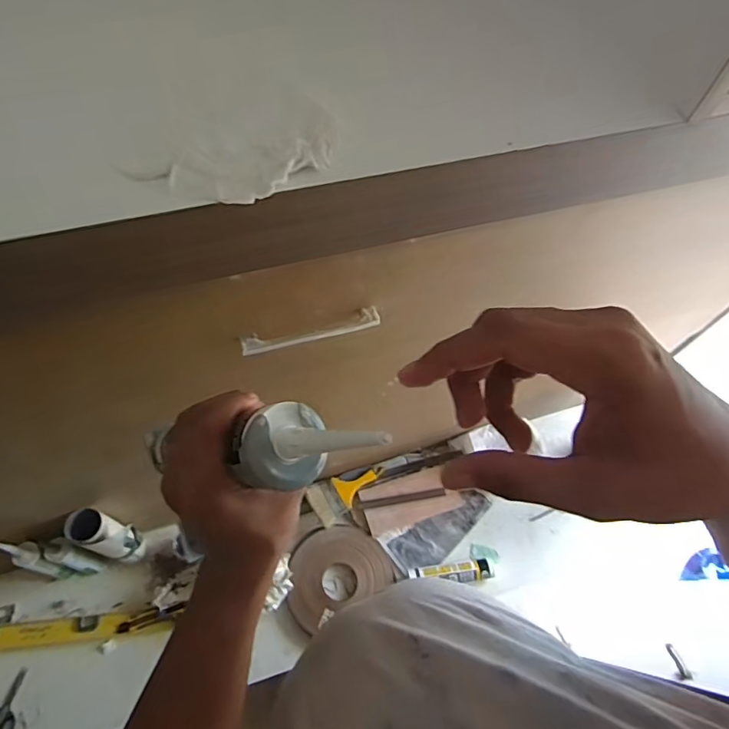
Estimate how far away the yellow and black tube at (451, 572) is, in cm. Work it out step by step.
Opposite edges: (409, 577), (491, 565)
Real size: about 20.2 cm
Apparent size = sqrt((491 - 409)^2 + (577 - 565)^2) = 83 px
Focal length: about 490 px
Depth = focal length * real size / apparent size = 490 * 20.2 / 83 = 119.3 cm
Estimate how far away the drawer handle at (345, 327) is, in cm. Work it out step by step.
Opposite edges: (241, 349), (380, 314)
Real size: about 19.1 cm
Apparent size = sqrt((380 - 241)^2 + (349 - 314)^2) = 143 px
Depth = focal length * real size / apparent size = 490 * 19.1 / 143 = 65.4 cm
